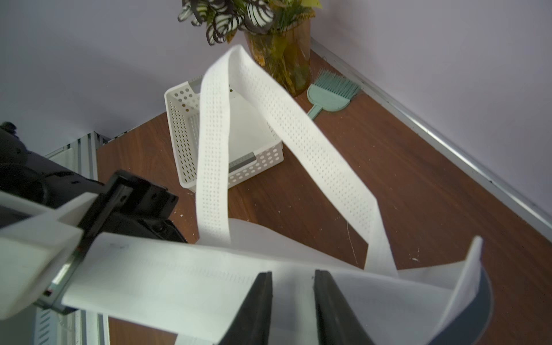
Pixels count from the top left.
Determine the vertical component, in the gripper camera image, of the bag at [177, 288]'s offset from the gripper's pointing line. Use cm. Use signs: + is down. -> 1.6
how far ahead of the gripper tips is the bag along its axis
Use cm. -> 0.8
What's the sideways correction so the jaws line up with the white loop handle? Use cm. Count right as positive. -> -3.3
